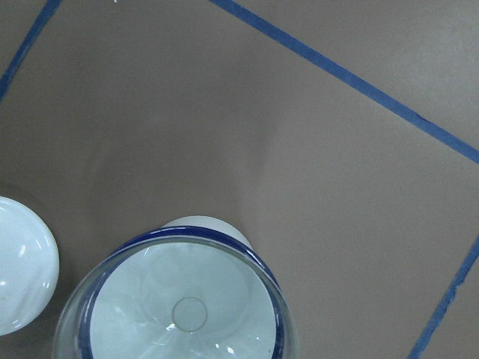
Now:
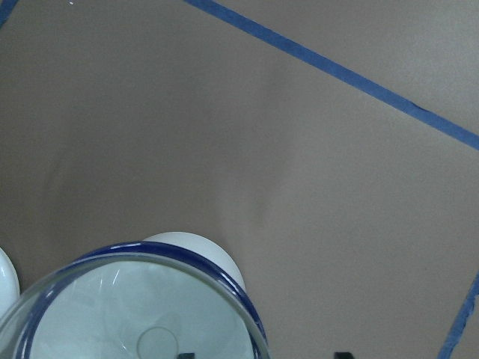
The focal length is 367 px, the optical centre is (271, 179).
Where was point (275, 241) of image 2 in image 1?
[287, 230]
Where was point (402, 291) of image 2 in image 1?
[394, 278]
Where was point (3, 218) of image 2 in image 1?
[45, 195]
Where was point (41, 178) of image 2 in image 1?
[81, 161]
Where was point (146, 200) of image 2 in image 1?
[174, 186]
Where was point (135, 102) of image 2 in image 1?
[168, 98]
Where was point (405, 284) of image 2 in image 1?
[397, 273]
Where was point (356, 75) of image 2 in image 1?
[369, 85]
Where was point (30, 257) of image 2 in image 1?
[68, 231]
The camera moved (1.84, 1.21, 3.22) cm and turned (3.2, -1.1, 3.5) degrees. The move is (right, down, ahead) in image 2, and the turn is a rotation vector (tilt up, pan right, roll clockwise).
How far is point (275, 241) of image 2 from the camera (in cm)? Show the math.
In image 1: (287, 230)
Lens distortion: small
Without the rotation = (287, 230) rotated by (-3.2, 1.1, -3.5) degrees = (298, 250)
Disparity in x = 298 − 275 = 23 px
Pixels from centre = 298 − 271 = 27 px
Depth = (focal length × move right − pixels from centre × move ahead) ÷ disparity = (367 × 1.84 − 27 × 3.22) ÷ 23 = (675.28 − 86.94) ÷ 23 = 588.34 ÷ 23 = 25.6 cm
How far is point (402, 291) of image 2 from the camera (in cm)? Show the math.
In image 1: (394, 278)
Lens distortion: small
Without the rotation = (394, 278) rotated by (-3.2, 1.1, -3.5) degrees = (411, 293)
Disparity in x = 411 − 402 = 9 px, too small to triangulate
Depth by eye ≈ 26.6 cm
